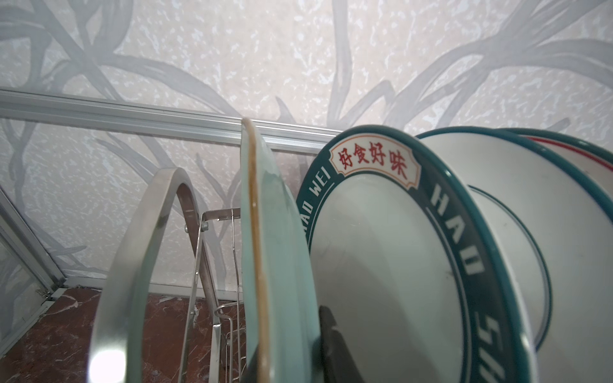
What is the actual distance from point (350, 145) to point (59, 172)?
0.512 metres

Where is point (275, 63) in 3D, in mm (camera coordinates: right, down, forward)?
(-31, -163, 288)

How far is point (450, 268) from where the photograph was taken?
0.089 meters

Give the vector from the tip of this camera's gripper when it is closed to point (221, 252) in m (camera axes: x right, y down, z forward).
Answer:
(-0.169, 0.073, 0.385)

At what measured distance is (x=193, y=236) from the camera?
215 millimetres

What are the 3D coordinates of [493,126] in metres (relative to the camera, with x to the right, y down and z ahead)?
(0.292, -0.094, 0.323)

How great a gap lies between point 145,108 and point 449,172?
36.3 centimetres

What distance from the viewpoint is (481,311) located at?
73mm

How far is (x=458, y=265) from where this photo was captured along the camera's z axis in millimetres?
84

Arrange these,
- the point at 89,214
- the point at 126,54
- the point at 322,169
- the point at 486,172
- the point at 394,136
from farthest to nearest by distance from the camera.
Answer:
the point at 89,214 > the point at 126,54 > the point at 322,169 > the point at 486,172 > the point at 394,136

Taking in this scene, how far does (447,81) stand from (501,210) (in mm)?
229

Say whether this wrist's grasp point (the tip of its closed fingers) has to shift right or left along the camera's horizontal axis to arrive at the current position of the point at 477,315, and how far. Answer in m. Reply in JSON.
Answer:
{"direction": "right", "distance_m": 0.064}

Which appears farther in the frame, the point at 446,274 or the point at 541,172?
the point at 541,172

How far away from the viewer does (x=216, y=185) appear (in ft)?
1.276

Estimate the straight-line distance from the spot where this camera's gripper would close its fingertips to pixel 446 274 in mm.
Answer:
67

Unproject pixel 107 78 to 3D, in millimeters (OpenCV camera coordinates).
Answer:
(-266, -151, 302)

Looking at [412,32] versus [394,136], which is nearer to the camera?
[394,136]

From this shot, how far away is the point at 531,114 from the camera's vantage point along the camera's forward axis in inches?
12.31

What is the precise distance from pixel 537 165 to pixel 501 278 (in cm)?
9.1

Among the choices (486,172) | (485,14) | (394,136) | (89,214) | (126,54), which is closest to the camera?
(394,136)

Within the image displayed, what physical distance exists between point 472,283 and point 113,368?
127 millimetres

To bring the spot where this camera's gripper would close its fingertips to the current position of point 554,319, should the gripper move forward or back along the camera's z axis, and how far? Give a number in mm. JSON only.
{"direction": "forward", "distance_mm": 20}

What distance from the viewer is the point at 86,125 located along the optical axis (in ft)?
0.973

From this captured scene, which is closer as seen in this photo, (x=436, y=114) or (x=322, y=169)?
(x=322, y=169)

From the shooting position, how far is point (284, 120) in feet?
1.072

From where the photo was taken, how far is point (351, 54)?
281mm

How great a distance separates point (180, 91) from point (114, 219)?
0.996 ft
